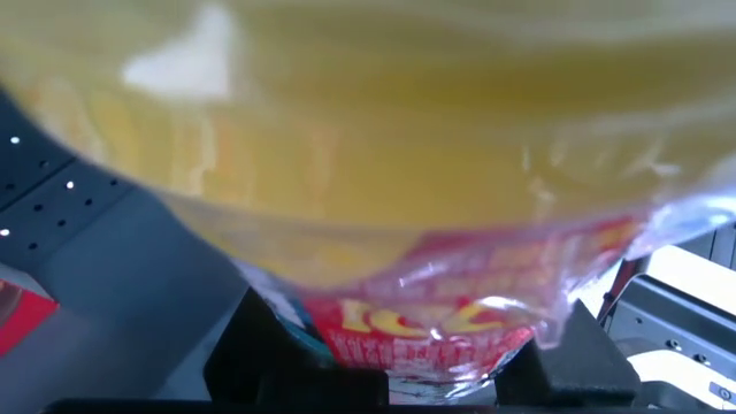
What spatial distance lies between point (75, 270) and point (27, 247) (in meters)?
0.034

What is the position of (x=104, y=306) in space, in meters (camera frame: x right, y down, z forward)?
(-0.183, 0.065, 0.261)

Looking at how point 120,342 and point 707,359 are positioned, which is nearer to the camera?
point 120,342

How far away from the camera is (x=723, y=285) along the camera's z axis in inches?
14.27

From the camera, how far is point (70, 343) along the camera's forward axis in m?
0.247

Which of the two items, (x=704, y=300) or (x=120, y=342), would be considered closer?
(x=120, y=342)

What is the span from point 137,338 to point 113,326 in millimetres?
21

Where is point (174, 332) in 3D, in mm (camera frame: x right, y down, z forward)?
(-129, 80, 251)

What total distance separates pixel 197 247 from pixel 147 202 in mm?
64

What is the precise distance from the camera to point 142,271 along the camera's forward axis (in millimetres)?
274

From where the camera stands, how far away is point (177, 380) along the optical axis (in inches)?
9.18

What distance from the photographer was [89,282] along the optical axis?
26.9 centimetres

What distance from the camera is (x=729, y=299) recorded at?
358 mm

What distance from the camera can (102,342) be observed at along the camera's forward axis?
0.813ft

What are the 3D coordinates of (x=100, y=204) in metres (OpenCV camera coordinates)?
(-0.208, -0.007, 0.292)

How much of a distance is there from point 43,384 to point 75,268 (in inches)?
3.08

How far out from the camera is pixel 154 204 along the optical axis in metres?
0.301

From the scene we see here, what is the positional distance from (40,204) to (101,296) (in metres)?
0.077

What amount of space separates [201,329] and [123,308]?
0.197 ft

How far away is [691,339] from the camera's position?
351 millimetres
